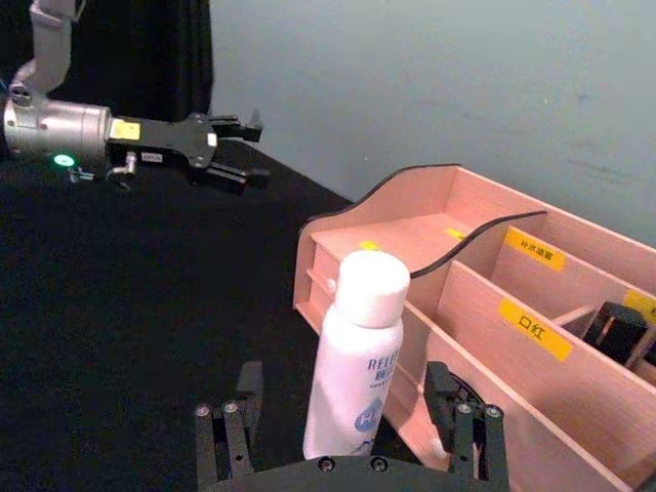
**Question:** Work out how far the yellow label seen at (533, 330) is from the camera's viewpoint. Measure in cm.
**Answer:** 25 centimetres.

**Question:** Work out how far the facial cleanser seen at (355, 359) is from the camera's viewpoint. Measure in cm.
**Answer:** 20 centimetres.

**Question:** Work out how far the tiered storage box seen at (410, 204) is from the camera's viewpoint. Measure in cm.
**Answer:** 41 centimetres.

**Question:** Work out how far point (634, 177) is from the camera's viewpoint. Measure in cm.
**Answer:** 37 centimetres.

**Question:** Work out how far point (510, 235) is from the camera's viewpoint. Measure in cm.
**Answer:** 32 centimetres.

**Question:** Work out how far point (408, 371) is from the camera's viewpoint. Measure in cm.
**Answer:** 28 centimetres.

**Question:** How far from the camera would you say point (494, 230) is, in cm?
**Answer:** 32 centimetres.

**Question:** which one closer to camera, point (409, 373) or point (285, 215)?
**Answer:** Point (409, 373).

